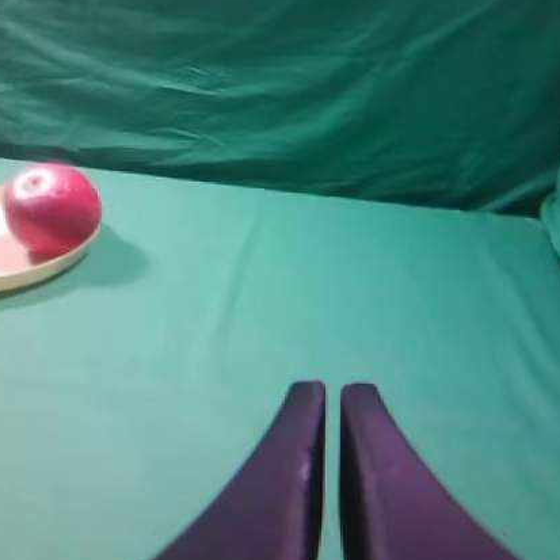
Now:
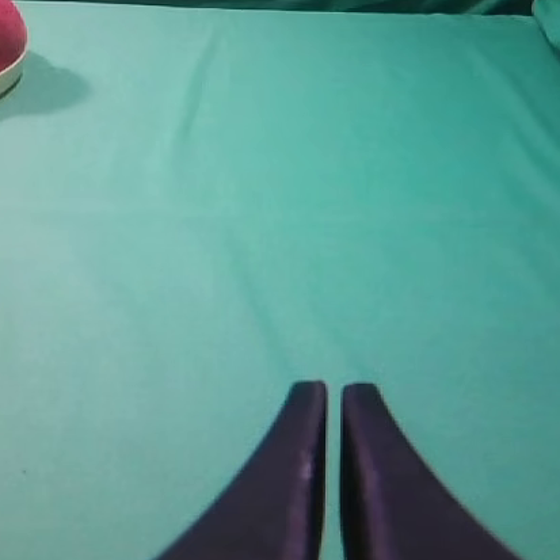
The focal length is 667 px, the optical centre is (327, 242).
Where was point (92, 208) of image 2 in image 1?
[145, 385]
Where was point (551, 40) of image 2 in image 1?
[554, 246]
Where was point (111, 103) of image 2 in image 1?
[167, 280]
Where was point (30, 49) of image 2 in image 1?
[102, 224]
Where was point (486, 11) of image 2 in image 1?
[497, 210]
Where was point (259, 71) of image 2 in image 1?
[296, 256]
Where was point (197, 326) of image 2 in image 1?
hidden
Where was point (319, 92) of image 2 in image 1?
[347, 282]
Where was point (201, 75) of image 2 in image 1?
[245, 256]
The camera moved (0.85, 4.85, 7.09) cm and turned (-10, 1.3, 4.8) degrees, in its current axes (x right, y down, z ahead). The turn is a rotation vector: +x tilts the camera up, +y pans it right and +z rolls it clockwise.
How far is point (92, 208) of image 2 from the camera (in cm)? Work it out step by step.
In image 1: (145, 385)
Lens distortion: small
Corrected for the turn = (145, 385) rotated by (10, -1.3, -4.8) degrees = (141, 282)
Parallax in y = 282 - 208 = 74 px
Pixels from centre = 282 - 242 = 40 px
Depth = (focal length × move down - pixels from centre × move ahead) / parallax = (667 × 4.85 - 40 × 7.09) / 74 = (3234.95 - 283.6) / 74 = 2951.35 / 74 = 39.9 cm
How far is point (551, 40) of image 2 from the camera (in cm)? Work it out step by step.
In image 1: (554, 246)
Lens distortion: small
Corrected for the turn = (554, 246) rotated by (10, -1.3, -4.8) degrees = (535, 110)
Parallax in y = 110 - 40 = 70 px
Pixels from centre = 110 - 242 = -132 px
Depth = (focal length × move down - pixels from centre × move ahead) / parallax = (667 × 4.85 - (-132) × 7.09) / 70 = (3234.95 - (-935.88)) / 70 = 4170.83 / 70 = 59.6 cm
